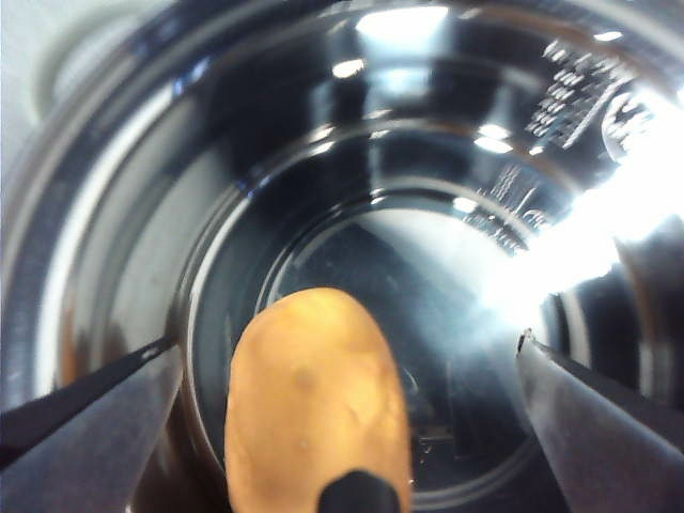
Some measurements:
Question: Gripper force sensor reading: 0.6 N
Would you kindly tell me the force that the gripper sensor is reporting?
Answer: The gripper sensor is reporting a force of 0.6 N.

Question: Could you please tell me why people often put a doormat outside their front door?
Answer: People put a doormat there so that visitors can wipe dirt off their shoes before coming in.

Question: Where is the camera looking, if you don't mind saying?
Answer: Into a shiny, round metal container

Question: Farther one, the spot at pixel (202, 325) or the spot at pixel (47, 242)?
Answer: The spot at pixel (202, 325).

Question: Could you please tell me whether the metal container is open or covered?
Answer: Open at the top

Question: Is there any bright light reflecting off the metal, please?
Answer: Yes, there are bright reflections on the metal.

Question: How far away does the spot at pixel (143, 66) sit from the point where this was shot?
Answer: 157 mm.

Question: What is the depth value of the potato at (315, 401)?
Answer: 138 mm.

